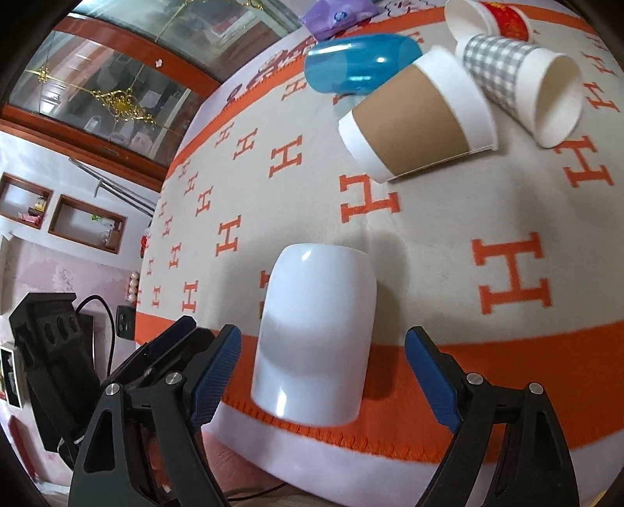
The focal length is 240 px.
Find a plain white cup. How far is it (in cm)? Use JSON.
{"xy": [316, 335], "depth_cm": 10.6}
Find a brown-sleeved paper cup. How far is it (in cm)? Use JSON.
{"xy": [417, 116], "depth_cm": 10.1}
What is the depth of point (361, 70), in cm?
15.9
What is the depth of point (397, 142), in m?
0.117
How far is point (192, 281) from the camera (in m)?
0.305
